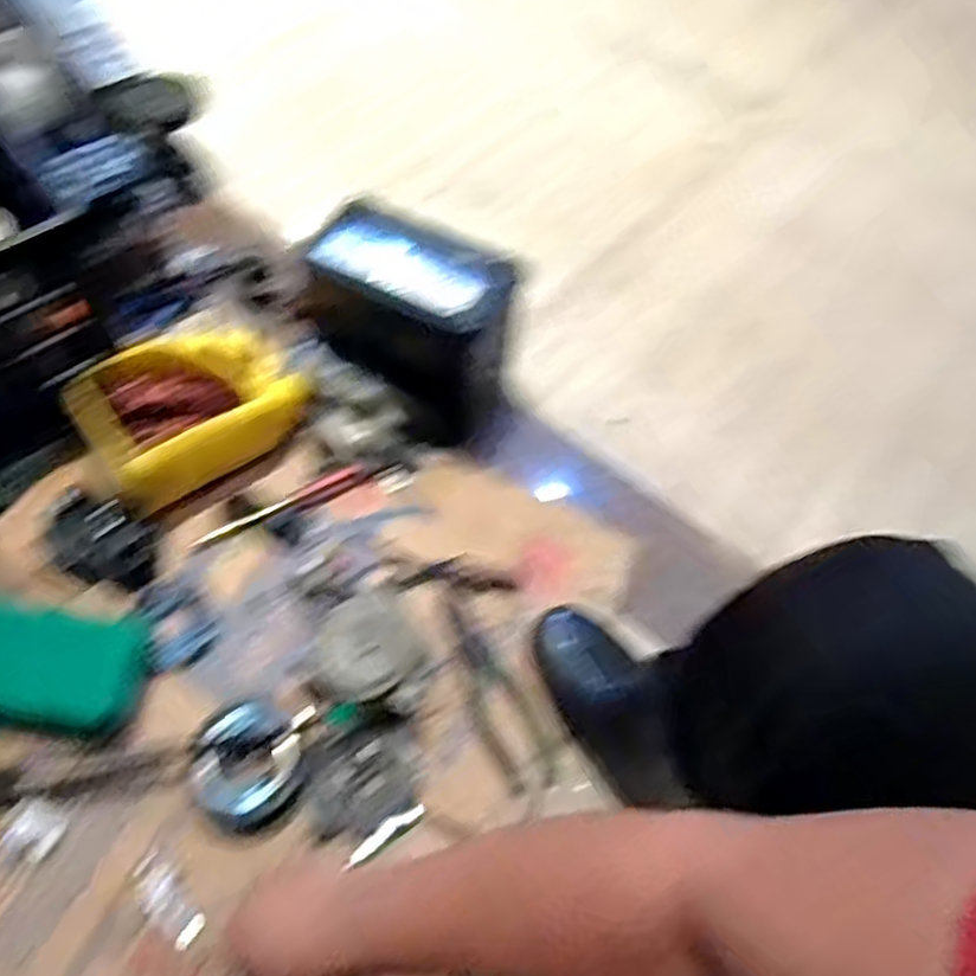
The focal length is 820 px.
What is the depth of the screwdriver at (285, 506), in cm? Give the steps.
Edge pixels: (192, 551), (368, 468)
True size across the line of sight ~ 21.4 cm
Size in the image = sqrt((368 - 192)**2 + (551 - 468)**2) = 195 px
Distance from the camera = focal length * true size / size in the image = 820 * 21.4 / 195 = 90.0 cm
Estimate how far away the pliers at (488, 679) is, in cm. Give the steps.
Edge pixels: (440, 595), (544, 788)
True size across the line of sight ~ 21.3 cm
Size in the image = sqrt((544 - 440)**2 + (788 - 595)**2) = 219 px
Distance from the camera = focal length * true size / size in the image = 820 * 21.3 / 219 = 79.8 cm
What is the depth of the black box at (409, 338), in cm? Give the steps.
Edge pixels: (418, 219), (418, 440)
True size across the line of sight ~ 25.9 cm
Size in the image = 440 - 219 = 221 px
Distance from the camera = focal length * true size / size in the image = 820 * 25.9 / 221 = 96.1 cm
